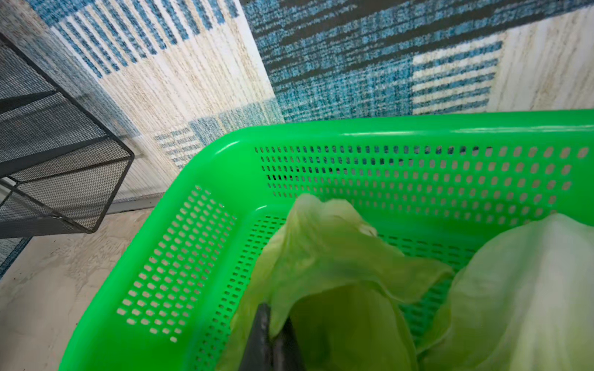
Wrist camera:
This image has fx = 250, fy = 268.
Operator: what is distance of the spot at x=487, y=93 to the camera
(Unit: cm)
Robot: 26.8 cm
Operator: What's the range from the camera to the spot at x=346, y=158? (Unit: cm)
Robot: 24.0 cm
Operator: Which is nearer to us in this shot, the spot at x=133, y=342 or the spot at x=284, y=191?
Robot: the spot at x=133, y=342
